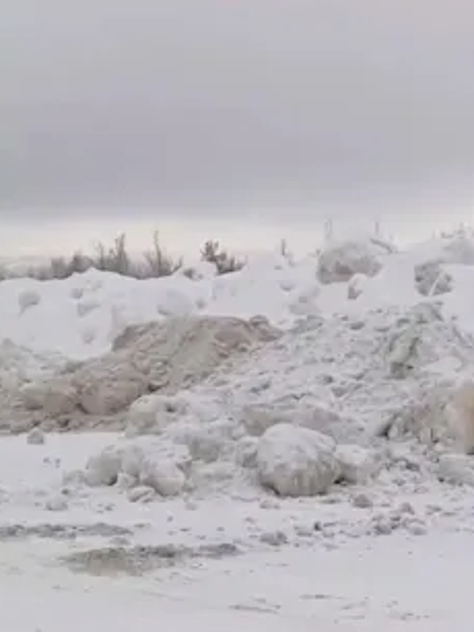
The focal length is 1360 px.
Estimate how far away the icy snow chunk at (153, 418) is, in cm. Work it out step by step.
Edge pixels: (125, 417), (183, 406)
Real span ≈ 39.6 cm
Apparent span = √((183 − 125)² + (417 − 406)²) = 59 px
Distance from the camera = focal length × real span / apparent span = 1360 × 39.6 / 59 = 912.8 cm
